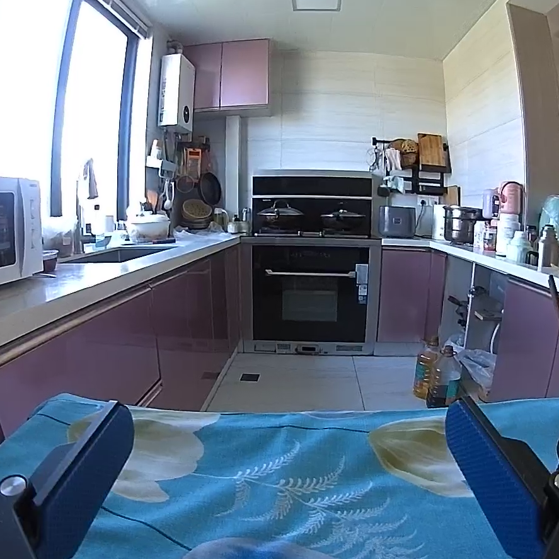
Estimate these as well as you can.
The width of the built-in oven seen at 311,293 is 0.9 m.
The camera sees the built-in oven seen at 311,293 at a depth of 2.5 m.
